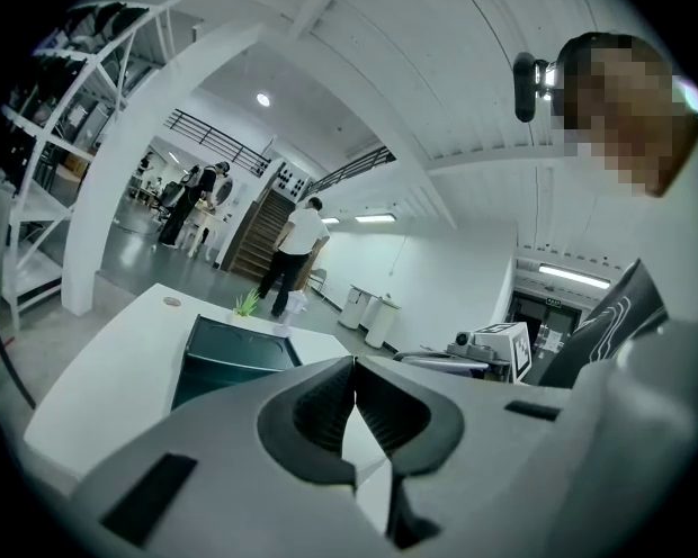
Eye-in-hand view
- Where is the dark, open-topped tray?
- The dark tray is on the white table.
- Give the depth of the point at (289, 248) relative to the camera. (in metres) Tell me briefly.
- Close to 2.05 meters.
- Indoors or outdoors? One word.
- Indoors
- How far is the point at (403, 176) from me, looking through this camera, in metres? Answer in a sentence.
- I'd estimate 2.11 meters.
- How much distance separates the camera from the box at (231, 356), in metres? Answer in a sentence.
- That's 0.27 meters.
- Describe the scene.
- A gripper with black fingers is in front of a white table holding a dark tray, in a large white-walled room. Behind it, a person in a white top and dark trousers stands near a staircase, with other people farther back. Another person, whose face is pixelated, is close by at the upper right.
